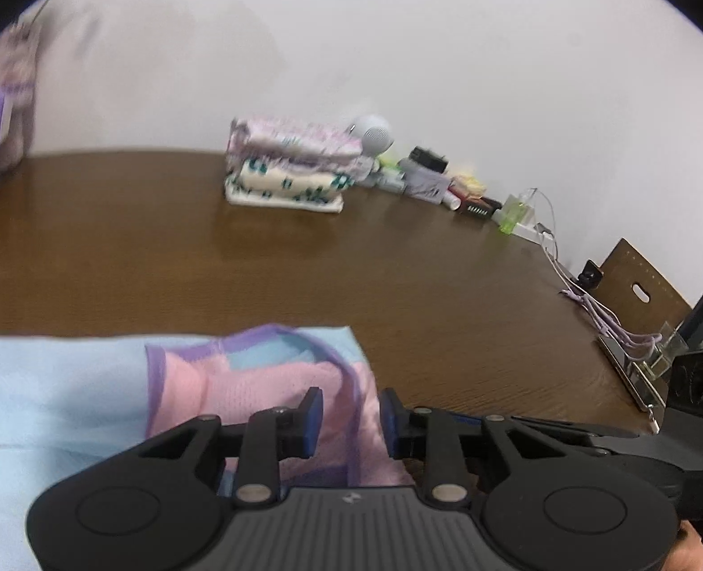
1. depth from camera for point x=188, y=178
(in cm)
approximately 40.0 centimetres
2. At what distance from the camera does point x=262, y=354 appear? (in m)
approximately 0.198 metres
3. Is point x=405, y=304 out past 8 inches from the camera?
yes
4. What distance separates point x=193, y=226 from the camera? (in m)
approximately 0.310 metres
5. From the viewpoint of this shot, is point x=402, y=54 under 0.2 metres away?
no
